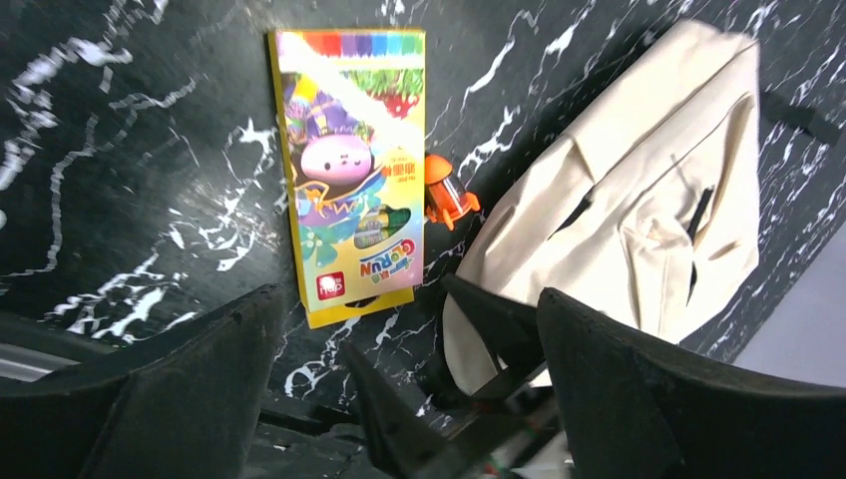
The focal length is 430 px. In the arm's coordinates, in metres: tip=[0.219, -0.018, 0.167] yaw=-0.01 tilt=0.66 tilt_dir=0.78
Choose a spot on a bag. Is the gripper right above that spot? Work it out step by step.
Bag: at (621, 225)
Spot straight below the gripper: (302, 189)
Error right in the picture: about 0.241 m
Error up in the picture: about -0.052 m
Picture right, in the arm's axes = (cos(yaw), sin(yaw)) = (cos(-0.01), sin(-0.01)) = (1.000, -0.010)
Picture up, in the arm's axes = (-sin(yaw), cos(yaw)) = (0.010, 1.000)
Move = error right * picture right + error up * picture up = 0.241 * (1.000, -0.010) + (-0.052) * (0.010, 1.000) = (0.240, -0.054) m
New position = tip + move = (0.219, -0.018) + (0.240, -0.054) = (0.459, -0.072) m
Distance to move = sqrt(0.240^2 + (-0.054)^2) = 0.246 m
Lined up (within 0.02 m)? 0.246 >= 0.02, so no
